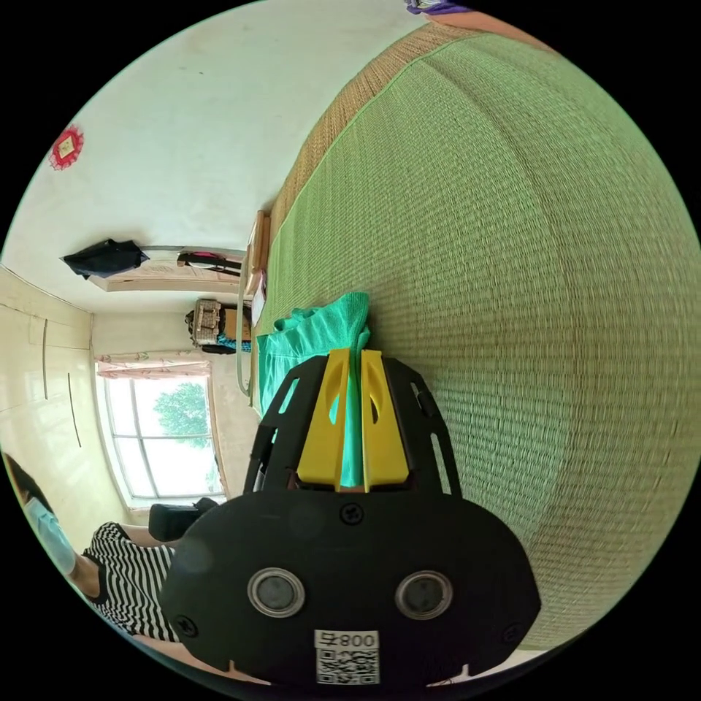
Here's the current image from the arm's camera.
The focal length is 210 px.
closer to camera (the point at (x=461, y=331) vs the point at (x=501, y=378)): the point at (x=501, y=378)
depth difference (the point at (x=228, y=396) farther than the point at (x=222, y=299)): 0.69 m
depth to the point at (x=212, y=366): 2.90 m
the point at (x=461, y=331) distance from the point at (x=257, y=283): 1.09 m
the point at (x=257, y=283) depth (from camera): 0.99 m
